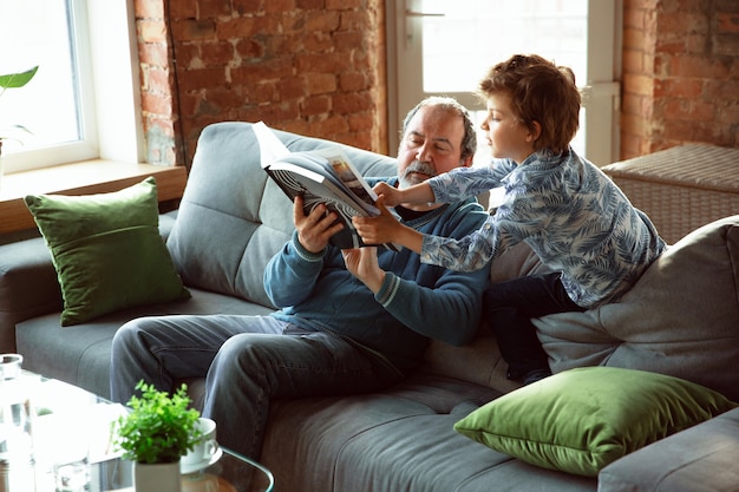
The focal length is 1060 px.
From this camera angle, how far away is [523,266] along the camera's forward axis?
8.25ft

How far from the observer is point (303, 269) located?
2531 millimetres

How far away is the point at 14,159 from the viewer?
3.88 meters

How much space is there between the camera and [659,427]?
6.34 feet

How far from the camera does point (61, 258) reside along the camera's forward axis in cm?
305

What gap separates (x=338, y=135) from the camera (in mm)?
4332

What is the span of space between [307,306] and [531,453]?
0.80m

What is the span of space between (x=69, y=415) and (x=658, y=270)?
1282mm

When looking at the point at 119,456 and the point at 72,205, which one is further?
the point at 72,205

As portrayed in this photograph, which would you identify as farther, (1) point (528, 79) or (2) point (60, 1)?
(2) point (60, 1)

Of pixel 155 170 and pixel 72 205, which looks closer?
pixel 72 205

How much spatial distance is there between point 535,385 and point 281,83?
228 cm

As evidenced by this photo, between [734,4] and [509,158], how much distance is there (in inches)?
78.5

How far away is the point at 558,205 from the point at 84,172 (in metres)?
2.19

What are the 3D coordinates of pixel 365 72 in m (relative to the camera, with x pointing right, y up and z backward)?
(-0.02, 0.71, -4.36)

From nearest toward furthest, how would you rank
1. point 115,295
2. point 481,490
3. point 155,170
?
1. point 481,490
2. point 115,295
3. point 155,170

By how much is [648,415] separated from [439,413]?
582 mm

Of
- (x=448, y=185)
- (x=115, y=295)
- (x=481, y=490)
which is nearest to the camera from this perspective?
(x=481, y=490)

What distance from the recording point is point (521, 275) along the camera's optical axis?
252 cm

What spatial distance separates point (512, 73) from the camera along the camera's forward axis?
86.7 inches

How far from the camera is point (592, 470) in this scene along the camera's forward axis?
1.90 meters

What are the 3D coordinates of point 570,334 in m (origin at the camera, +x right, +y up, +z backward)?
(0.44, -0.19, -2.32)

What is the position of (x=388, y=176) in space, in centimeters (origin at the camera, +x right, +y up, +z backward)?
(5, 18, -281)
